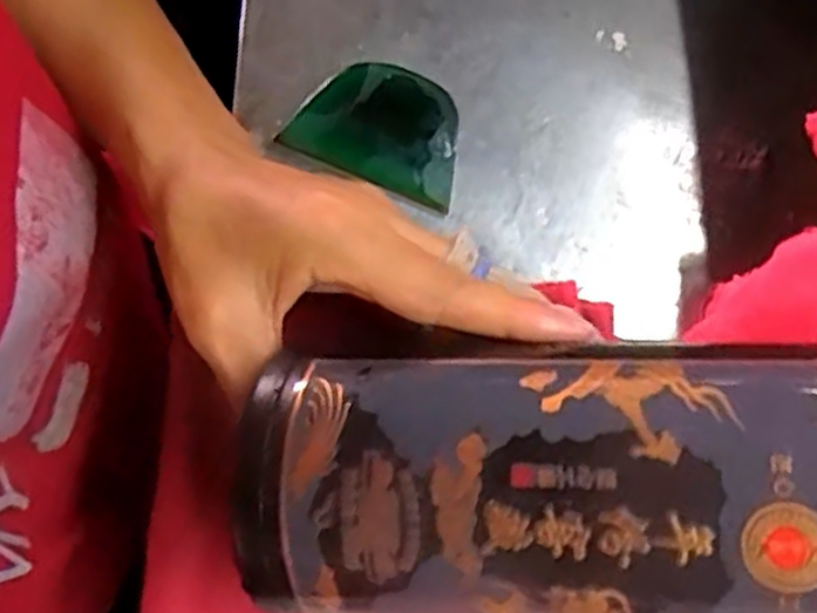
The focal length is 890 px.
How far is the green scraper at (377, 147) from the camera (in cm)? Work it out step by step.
Edges: (278, 133), (450, 207)
Real size ≈ 8.5 cm
Size in pixels = √((450 − 278)² + (207 − 133)²) = 187 px
Distance from the camera = focal length × real size ÷ size in pixels = 890 × 8.5 ÷ 187 = 40.5 cm
